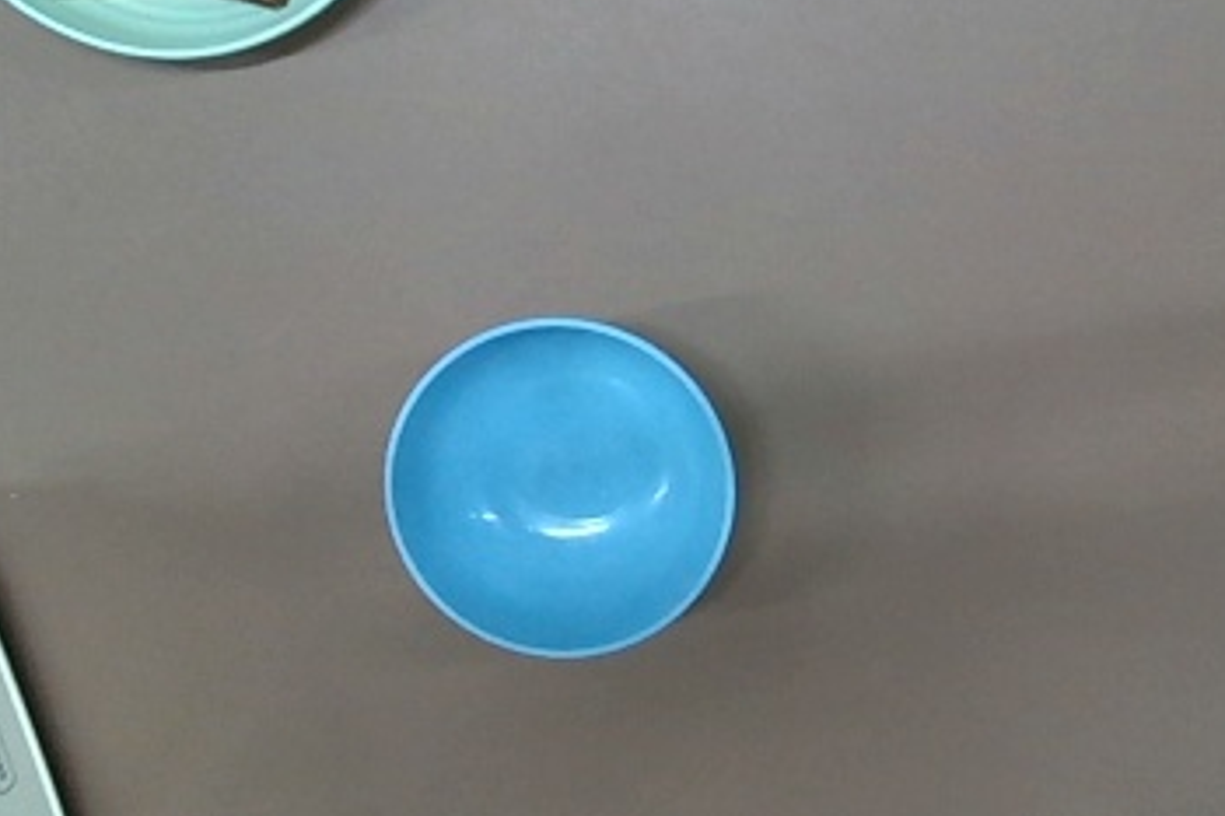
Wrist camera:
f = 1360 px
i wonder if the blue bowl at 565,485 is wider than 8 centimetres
yes
